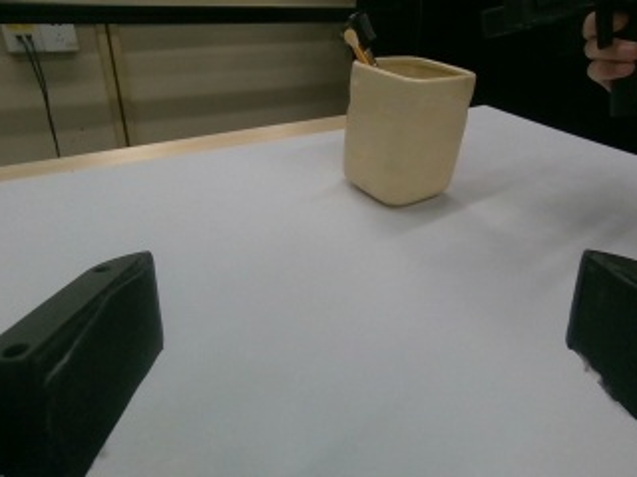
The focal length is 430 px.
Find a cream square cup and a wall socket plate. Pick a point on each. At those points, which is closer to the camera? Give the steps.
Cream square cup: pixel (413, 92), depth ≈ 31.8 cm
Wall socket plate: pixel (54, 36), depth ≈ 119.1 cm
Comparison: 31.8 < 119.1
Closer to the camera: cream square cup
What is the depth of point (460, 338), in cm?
24.8
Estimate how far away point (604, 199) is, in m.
0.420
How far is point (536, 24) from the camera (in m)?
0.329
